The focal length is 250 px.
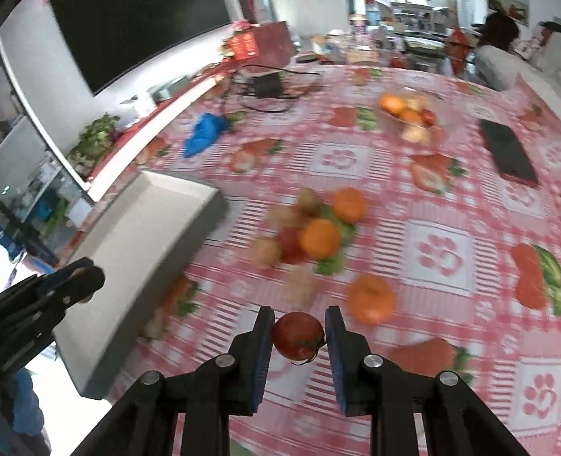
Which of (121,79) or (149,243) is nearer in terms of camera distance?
(149,243)

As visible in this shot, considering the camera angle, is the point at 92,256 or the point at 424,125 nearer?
the point at 424,125

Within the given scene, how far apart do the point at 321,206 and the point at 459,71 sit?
8.385ft

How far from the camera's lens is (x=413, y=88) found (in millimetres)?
414

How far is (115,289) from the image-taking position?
0.263m

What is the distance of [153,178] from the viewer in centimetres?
37.1

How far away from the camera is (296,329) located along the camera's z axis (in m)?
0.103

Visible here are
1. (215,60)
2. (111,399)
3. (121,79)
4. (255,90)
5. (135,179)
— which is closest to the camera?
(111,399)

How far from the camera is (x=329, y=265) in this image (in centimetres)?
21.9

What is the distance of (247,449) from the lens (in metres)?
0.134

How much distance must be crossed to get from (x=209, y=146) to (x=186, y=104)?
1.800 m

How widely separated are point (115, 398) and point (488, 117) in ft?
2.337

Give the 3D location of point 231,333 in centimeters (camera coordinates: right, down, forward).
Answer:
(-4.4, 9.1, 20.1)

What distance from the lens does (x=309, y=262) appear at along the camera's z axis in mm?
227

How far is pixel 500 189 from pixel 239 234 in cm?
32.6

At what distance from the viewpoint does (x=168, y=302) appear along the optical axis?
0.778ft

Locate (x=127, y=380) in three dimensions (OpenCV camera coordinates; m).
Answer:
(-0.166, 0.153, 0.189)
